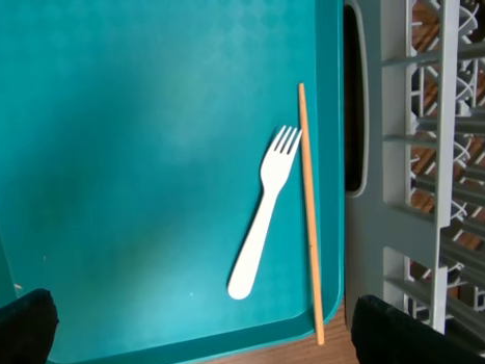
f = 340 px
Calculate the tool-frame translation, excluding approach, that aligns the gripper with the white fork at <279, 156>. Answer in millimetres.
You'd move 62 millimeters right and 28 millimeters down.
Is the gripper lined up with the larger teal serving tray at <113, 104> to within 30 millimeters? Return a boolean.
false
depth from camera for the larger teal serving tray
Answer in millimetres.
I'd estimate 259 millimeters.
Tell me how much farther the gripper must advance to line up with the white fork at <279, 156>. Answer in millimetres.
Around 195 millimeters forward.
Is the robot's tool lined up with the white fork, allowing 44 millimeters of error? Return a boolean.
false
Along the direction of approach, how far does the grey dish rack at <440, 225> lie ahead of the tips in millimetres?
About 110 millimeters, forward only.
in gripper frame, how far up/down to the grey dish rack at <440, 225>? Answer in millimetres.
Move the gripper 42 millimeters down.
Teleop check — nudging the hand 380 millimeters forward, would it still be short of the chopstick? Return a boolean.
false
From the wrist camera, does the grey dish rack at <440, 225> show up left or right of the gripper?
Hmm, right.
